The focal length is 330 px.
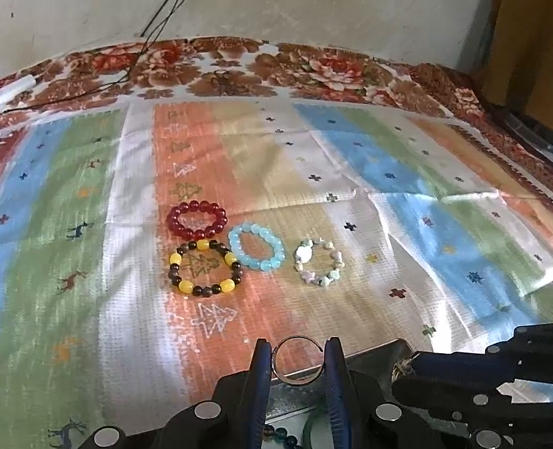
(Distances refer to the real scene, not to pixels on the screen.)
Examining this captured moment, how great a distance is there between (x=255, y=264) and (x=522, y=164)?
0.947 m

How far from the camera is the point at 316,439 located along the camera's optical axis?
207mm

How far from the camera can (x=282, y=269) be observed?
1.138ft

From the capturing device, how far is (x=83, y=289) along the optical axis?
284 mm

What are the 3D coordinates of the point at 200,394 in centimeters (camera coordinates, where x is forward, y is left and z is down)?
(22.6, 6.1, 12.9)

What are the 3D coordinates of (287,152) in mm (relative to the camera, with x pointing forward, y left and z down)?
(550, -18, -122)

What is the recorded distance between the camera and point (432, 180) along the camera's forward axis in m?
0.561

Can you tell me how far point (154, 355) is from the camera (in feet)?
0.798

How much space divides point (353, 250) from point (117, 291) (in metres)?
0.264

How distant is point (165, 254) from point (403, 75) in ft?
3.538

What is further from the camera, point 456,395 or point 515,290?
point 515,290

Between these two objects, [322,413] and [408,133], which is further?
[408,133]

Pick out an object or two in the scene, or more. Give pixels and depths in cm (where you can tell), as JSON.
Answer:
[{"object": "striped cloth", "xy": [75, 248], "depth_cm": 32.4}, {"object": "red-brown flower blanket", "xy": [302, 64], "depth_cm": 94.8}, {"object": "thin metal ring", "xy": [298, 360]}]

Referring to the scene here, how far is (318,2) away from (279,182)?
2.835ft

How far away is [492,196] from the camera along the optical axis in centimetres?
57.3

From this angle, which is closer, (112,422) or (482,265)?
(112,422)

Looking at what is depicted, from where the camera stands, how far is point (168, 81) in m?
0.778

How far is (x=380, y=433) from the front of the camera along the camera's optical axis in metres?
0.065
